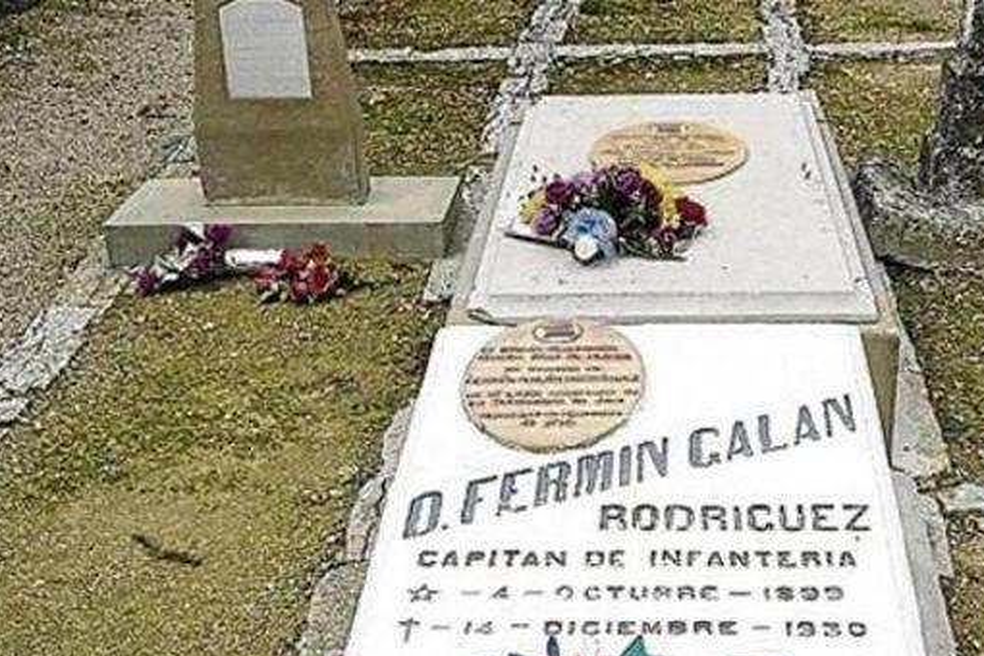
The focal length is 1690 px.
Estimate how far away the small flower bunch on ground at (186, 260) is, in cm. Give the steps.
Edge pixels: (131, 273), (226, 254)
Actual size ≈ 33.1 cm
Apparent size = sqrt((226 - 131)^2 + (273 - 254)^2) = 97 px
Distance = focal length * actual size / apparent size = 1690 * 33.1 / 97 = 576.7 cm
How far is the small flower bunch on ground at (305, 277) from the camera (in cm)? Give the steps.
Edge pixels: (258, 295), (351, 273)
Actual size ≈ 31.7 cm
Apparent size = sqrt((351 - 258)^2 + (295 - 273)^2) = 96 px
Distance = focal length * actual size / apparent size = 1690 * 31.7 / 96 = 558.1 cm
